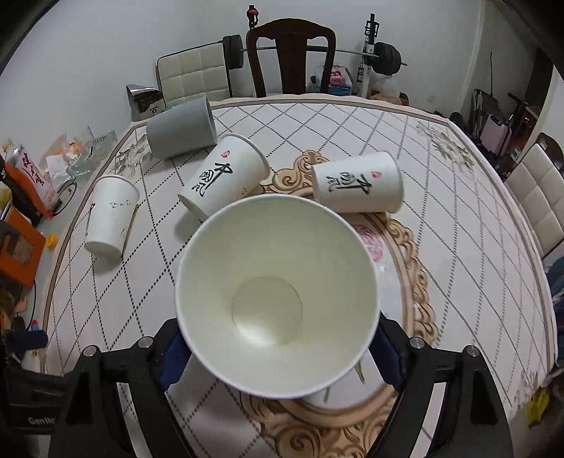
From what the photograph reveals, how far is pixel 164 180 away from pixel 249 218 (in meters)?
0.250

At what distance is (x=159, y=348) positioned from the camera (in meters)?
0.068

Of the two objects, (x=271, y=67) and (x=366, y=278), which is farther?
(x=271, y=67)

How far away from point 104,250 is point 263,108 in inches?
15.26

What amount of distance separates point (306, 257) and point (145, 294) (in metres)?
0.183

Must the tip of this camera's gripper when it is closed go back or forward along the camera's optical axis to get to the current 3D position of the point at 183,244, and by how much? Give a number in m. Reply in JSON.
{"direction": "forward", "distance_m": 0.100}

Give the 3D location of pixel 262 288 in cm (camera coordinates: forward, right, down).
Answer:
(14.7, -1.2, 3.3)

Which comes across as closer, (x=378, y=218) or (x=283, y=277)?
(x=283, y=277)

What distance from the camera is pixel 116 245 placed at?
0.198 metres

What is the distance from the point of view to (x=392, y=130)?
1.153ft

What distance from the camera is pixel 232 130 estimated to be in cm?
34.9

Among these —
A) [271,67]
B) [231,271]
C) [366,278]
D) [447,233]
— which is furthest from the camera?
[271,67]

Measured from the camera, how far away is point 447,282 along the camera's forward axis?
19.2 centimetres

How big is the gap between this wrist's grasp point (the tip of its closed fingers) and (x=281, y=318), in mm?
19

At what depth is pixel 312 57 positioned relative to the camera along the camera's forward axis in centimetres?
143.8

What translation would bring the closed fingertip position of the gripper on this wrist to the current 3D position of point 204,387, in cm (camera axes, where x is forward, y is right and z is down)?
(2.2, -6.8, 9.4)

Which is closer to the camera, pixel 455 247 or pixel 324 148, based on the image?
pixel 455 247

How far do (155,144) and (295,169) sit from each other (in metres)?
0.216

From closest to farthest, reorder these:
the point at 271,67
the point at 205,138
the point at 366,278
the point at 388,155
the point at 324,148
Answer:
the point at 366,278 < the point at 388,155 < the point at 205,138 < the point at 324,148 < the point at 271,67

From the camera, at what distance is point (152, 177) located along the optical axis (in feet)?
0.971

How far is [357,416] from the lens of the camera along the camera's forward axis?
132mm

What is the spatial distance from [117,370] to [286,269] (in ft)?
0.371

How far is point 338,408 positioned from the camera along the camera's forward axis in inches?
5.48

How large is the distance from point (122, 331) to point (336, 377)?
0.735 feet

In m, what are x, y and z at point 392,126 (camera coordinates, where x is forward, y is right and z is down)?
(0.362, 0.232, -0.234)

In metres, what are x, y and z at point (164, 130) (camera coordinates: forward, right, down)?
(0.259, -0.171, -0.161)

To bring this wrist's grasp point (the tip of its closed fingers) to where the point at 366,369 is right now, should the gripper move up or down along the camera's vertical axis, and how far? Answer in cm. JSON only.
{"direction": "down", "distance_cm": 7.8}
